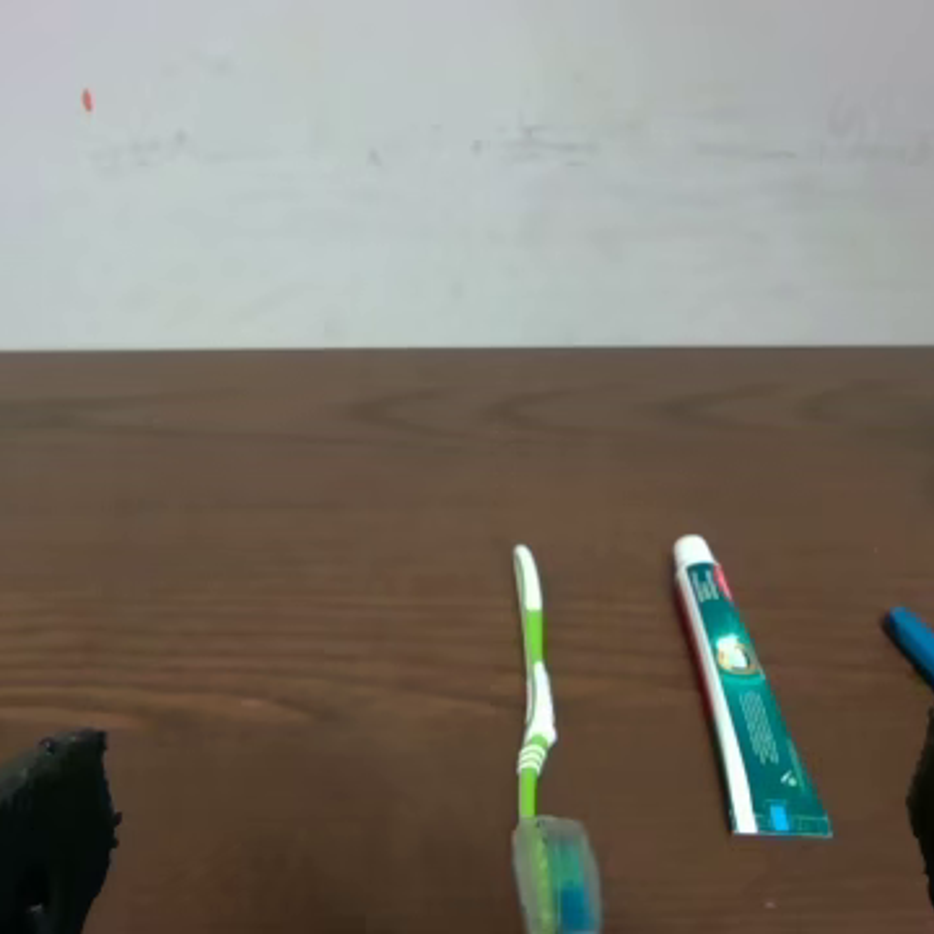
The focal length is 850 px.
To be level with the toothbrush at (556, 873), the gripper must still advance 10.2 cm.
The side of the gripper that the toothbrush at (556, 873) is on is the right.
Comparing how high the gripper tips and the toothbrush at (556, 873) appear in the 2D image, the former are higher.
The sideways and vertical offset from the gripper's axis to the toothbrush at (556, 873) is 1.9 cm right and 14.7 cm down.
